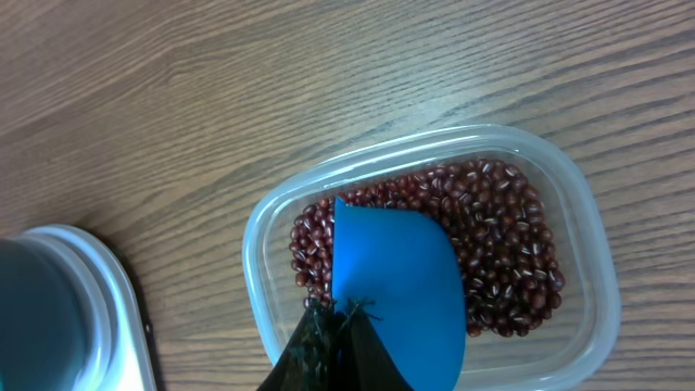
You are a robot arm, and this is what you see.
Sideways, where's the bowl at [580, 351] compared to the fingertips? 9.5 cm to the right
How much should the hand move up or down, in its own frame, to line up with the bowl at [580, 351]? 4.5 cm down
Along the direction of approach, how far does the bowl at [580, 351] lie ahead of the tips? 3.0 cm
